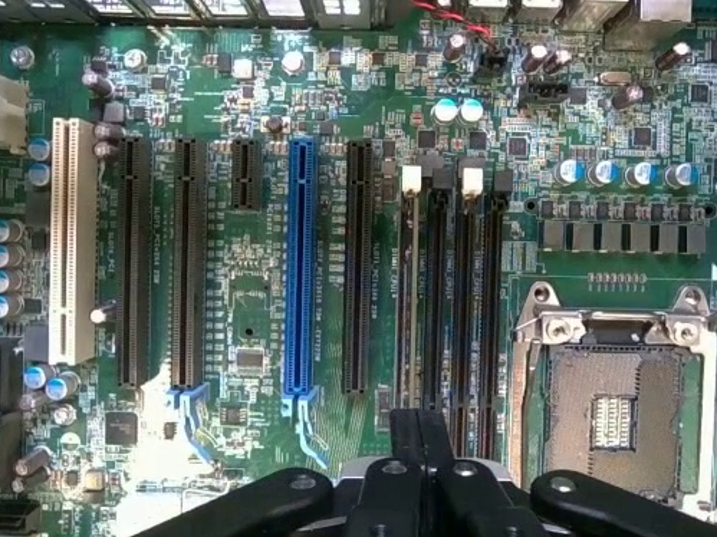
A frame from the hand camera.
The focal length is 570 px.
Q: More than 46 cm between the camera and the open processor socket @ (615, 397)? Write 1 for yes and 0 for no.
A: 0
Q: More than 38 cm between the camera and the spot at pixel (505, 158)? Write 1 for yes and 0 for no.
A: 0
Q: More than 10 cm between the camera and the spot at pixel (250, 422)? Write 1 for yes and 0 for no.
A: 1
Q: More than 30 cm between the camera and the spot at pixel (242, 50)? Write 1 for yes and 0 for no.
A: 0
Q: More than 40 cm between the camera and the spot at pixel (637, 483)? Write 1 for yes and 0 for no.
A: 0
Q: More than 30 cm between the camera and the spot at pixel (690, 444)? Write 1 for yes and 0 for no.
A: 0
